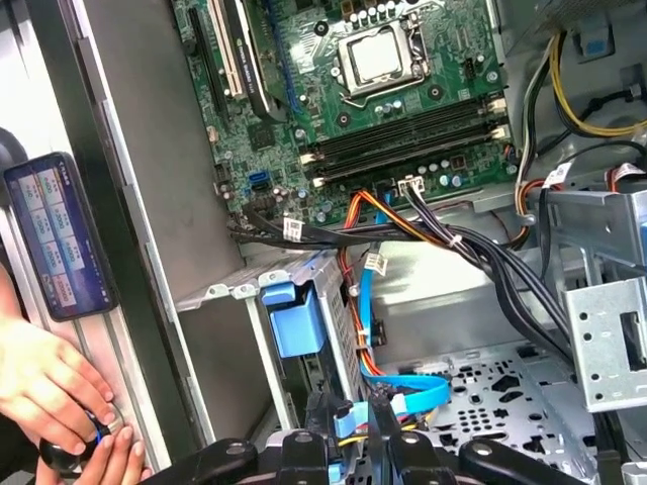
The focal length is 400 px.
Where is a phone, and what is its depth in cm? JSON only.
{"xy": [59, 237], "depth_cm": 40.2}
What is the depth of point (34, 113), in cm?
40.0
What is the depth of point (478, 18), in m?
0.301
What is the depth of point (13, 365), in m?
0.390
